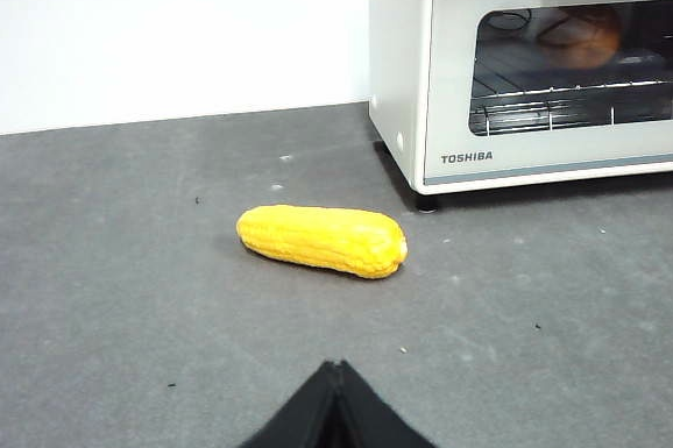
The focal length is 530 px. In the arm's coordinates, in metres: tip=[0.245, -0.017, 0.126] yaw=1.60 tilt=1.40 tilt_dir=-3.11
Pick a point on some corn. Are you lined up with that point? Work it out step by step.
Corn: at (361, 242)
Spot straight below the gripper: below the picture
Gap right in the picture ≈ 0.014 m
Gap up in the picture ≈ 0.222 m
Picture right, in the arm's axes = (cos(yaw), sin(yaw)) = (cos(1.60), sin(1.60)) = (-0.029, 1.000)
Picture up, in the arm's axes = (-sin(yaw), cos(yaw)) = (-1.000, -0.029)
Move = gap right × picture right + gap up × picture up = 0.014 × (-0.029, 1.000) + 0.222 × (-1.000, -0.029) = (-0.222, 0.008) m
Goal = tip + move = (0.245, -0.017) + (-0.222, 0.008) = (0.023, -0.009) m
Length of the move = √((-0.222)² + 0.008²) = 0.222 m
Lined up (within 0.02 m)? 0.222 ≥ 0.02, so no
